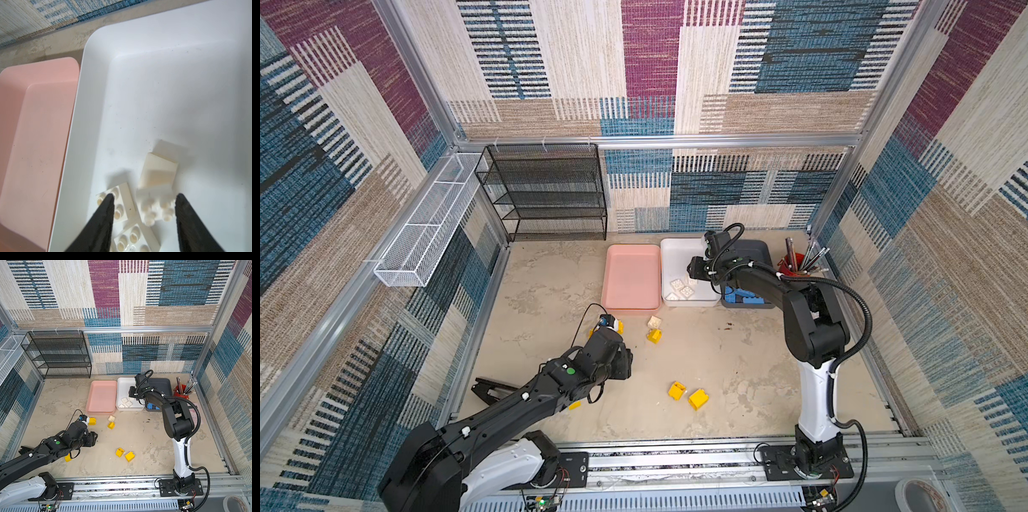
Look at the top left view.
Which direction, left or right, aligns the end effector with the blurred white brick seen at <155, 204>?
Right.
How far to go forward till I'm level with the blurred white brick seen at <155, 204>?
28 mm.
